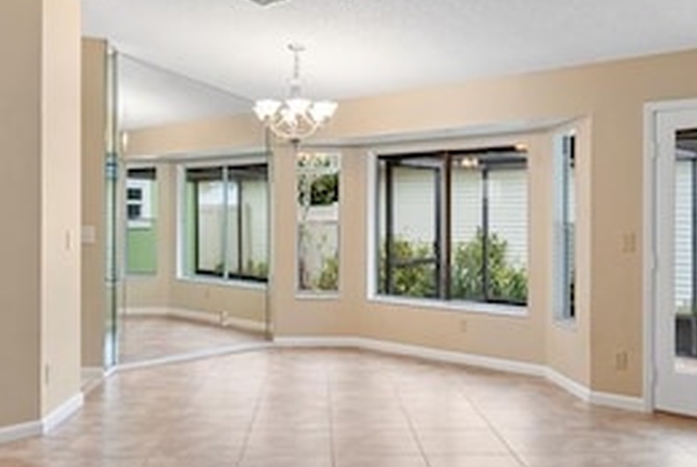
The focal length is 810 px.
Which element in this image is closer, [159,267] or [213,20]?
[213,20]

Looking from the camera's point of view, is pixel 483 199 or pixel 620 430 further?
pixel 483 199

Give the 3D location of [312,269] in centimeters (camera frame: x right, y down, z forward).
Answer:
(-39, 36, 875)

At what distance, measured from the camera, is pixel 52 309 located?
5.44 m

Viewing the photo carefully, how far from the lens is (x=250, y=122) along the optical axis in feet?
29.4

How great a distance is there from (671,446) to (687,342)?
94 cm

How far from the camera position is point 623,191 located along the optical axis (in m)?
6.05

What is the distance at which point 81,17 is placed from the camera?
6292 mm

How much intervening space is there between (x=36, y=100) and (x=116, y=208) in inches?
92.5

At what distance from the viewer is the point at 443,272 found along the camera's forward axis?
8.19 m

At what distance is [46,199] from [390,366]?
3.70m

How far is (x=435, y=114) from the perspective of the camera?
24.0ft

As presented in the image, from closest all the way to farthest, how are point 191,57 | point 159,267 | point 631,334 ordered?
point 631,334
point 191,57
point 159,267

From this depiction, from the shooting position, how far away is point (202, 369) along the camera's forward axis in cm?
761

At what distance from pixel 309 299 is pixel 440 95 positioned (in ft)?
8.89

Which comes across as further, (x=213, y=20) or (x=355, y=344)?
(x=355, y=344)

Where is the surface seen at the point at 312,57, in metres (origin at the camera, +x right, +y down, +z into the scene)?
(-0.32, -1.55, 6.99)

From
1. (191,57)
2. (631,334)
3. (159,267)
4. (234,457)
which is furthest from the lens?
(159,267)

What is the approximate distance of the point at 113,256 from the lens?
7.20 meters

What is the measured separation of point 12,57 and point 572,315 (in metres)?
4.78

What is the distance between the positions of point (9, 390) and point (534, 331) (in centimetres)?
438

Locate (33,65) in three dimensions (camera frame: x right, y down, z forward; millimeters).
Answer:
(-2004, -1073, 5055)

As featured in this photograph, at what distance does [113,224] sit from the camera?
727cm
